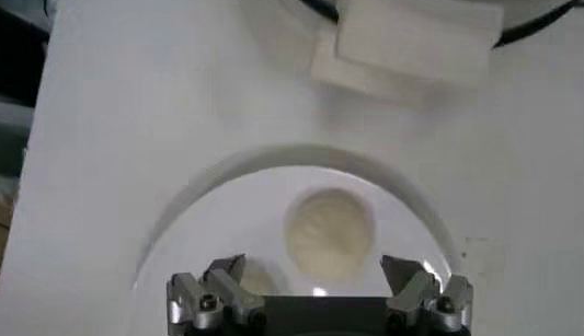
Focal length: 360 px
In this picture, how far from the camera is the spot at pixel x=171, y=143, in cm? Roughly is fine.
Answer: It's 34 centimetres away.
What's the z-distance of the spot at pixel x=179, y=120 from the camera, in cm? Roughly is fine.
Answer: That's 34 centimetres.
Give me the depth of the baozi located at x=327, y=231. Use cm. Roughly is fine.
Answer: Maybe 33 centimetres.
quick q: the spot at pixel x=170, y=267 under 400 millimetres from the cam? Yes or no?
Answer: yes
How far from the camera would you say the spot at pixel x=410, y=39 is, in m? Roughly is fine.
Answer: The camera is 0.22 metres from the spot at pixel x=410, y=39.
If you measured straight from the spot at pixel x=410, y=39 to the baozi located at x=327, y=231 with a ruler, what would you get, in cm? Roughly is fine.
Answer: Roughly 18 centimetres in a straight line.
